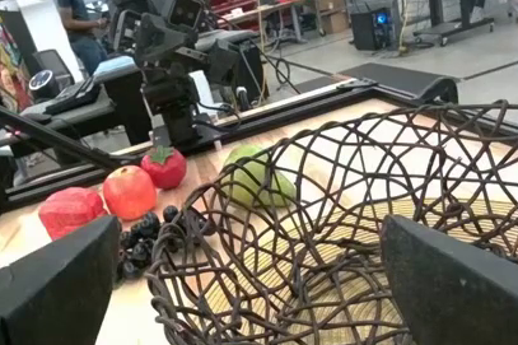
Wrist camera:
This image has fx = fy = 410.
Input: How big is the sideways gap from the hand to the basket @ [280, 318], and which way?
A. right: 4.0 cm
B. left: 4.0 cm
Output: A.
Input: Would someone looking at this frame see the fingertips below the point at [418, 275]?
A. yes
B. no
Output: B.
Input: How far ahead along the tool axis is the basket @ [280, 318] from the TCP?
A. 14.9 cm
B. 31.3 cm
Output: A.
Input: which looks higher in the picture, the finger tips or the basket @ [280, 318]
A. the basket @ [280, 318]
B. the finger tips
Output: B.
